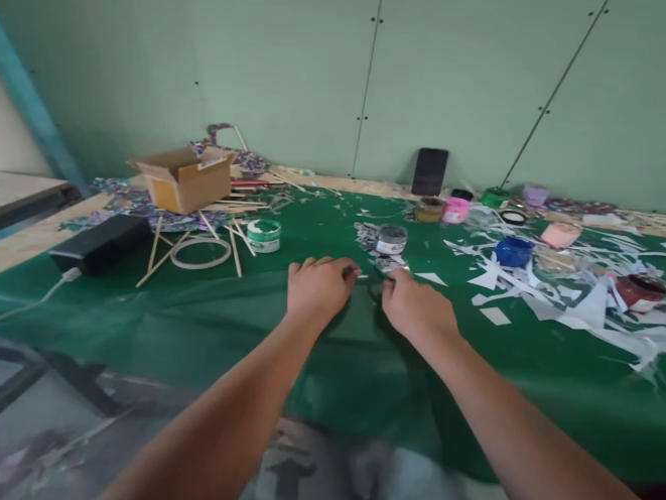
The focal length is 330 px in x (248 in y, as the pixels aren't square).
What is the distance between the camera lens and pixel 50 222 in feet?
1.951

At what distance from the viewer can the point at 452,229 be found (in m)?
0.670

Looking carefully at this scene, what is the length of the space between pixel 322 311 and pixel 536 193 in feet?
2.310

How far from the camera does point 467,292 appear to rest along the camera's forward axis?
499 mm

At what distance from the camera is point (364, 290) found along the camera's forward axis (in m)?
0.513

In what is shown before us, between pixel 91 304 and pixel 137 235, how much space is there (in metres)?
0.181

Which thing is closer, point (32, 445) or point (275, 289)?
point (275, 289)

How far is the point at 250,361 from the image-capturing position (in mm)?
308

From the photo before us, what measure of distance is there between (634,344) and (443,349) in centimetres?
29.3

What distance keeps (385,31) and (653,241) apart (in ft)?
2.714

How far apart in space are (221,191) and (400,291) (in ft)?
1.530

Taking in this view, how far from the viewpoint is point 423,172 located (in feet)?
2.603

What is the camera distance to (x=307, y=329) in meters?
0.353

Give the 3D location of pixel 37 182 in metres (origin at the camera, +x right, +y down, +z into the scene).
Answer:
(-0.637, -0.195, 0.702)

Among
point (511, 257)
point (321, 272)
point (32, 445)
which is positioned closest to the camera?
point (321, 272)

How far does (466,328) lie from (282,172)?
2.146ft

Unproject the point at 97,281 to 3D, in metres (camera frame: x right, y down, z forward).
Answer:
(-0.316, 0.055, 0.456)

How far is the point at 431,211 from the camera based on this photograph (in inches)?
26.06

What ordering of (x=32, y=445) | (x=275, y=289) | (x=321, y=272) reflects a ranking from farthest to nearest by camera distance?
(x=32, y=445), (x=275, y=289), (x=321, y=272)

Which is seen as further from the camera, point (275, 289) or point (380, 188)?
point (380, 188)

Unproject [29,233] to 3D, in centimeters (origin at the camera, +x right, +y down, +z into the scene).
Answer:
(-51.2, -3.9, 56.2)

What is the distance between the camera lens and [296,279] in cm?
44.0

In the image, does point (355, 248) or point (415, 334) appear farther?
point (355, 248)
